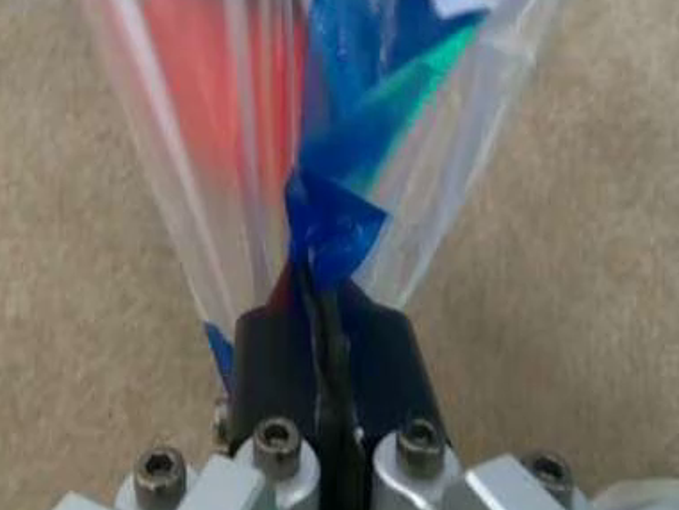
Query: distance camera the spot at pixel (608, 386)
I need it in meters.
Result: The camera is separated from the spot at pixel (608, 386) by 0.487 meters.
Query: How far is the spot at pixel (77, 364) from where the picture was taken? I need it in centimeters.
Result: Seen from the camera, the spot at pixel (77, 364) lies at a depth of 39.8 centimeters.
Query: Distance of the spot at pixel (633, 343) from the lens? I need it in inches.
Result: The depth of the spot at pixel (633, 343) is 19.8 inches.
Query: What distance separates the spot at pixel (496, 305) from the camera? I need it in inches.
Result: The estimated depth of the spot at pixel (496, 305) from the camera is 19.1 inches.
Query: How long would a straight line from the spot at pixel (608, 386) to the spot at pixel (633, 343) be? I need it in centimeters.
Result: Between the spot at pixel (608, 386) and the spot at pixel (633, 343), the distance is 3.9 centimeters.
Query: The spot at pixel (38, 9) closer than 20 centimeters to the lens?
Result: nope
